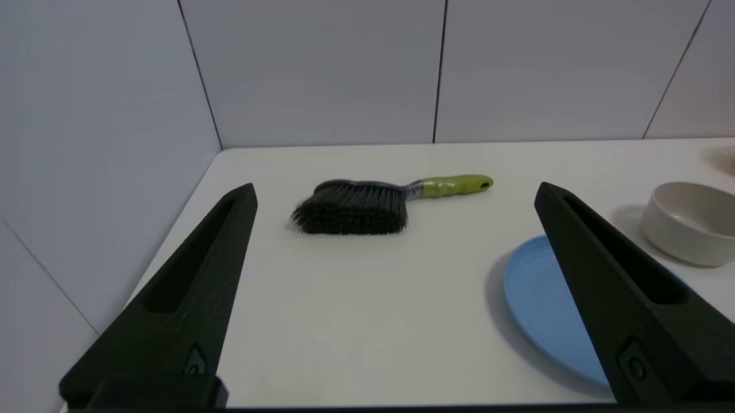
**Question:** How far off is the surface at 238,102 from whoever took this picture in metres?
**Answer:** 0.646

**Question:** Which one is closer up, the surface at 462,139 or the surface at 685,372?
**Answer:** surface at 685,372

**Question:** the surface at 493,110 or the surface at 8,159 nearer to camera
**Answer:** surface at 8,159

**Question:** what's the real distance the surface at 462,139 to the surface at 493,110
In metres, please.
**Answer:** 0.075

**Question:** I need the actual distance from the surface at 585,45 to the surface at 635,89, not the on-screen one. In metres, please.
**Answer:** 0.141

